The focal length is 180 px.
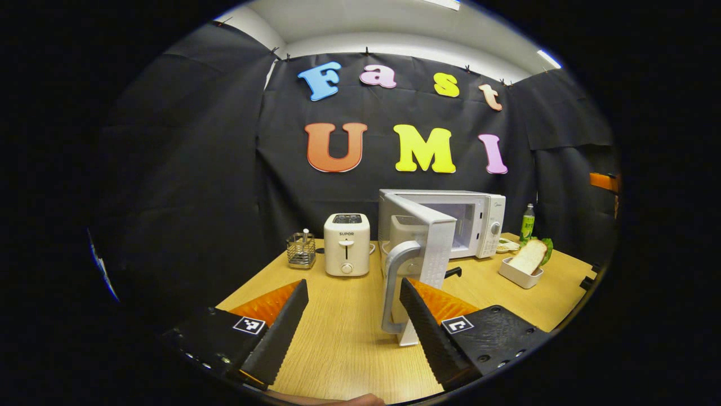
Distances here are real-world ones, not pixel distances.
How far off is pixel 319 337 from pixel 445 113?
1.200 meters

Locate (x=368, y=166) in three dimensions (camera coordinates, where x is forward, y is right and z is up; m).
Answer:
(0.844, 0.047, 0.212)

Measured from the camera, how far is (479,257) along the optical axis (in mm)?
485

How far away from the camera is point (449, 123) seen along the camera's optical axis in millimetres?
840

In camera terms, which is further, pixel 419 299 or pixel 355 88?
pixel 355 88

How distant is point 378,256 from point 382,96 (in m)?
0.909

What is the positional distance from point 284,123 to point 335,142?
1.002 ft

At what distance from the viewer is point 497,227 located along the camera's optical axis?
444mm

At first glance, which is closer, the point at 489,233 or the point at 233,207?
the point at 489,233

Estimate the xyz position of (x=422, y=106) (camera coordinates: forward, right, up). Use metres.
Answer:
(0.833, 0.365, 0.635)

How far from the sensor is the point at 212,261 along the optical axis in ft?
1.695

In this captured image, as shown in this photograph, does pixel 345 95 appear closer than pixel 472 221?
No

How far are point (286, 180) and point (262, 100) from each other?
0.576 meters

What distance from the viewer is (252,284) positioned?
34.9cm

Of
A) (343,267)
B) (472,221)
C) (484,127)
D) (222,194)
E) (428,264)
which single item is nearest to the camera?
(428,264)

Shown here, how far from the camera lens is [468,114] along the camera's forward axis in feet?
2.654

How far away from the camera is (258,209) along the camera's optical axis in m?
0.783

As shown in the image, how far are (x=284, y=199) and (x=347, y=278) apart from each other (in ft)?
1.881

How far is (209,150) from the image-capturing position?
50.1cm

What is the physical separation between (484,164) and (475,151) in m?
0.102

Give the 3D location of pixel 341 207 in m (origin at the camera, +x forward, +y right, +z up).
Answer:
(0.837, -0.080, -0.011)

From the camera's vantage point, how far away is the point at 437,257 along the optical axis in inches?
6.14

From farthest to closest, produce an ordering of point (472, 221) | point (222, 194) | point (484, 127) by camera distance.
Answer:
point (484, 127) → point (222, 194) → point (472, 221)
